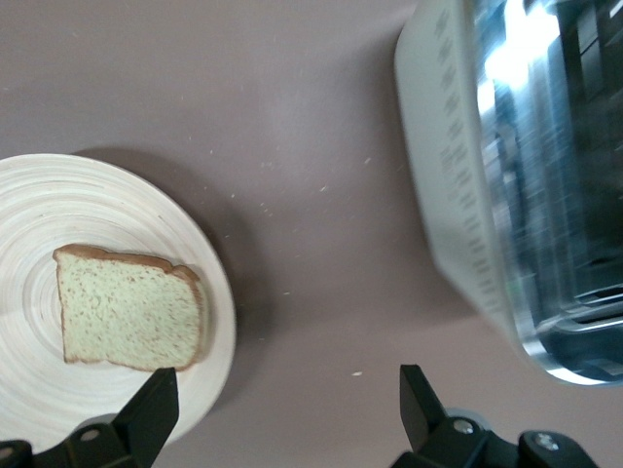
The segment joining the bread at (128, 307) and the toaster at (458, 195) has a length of 12.1 inches.
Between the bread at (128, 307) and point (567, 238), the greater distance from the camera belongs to the bread at (128, 307).
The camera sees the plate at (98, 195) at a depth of 13.0 inches.
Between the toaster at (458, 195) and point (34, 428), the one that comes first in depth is the toaster at (458, 195).
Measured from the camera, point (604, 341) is 7.3 inches away.
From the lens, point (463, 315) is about 14.8 inches away.
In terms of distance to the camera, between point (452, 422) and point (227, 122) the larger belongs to point (227, 122).
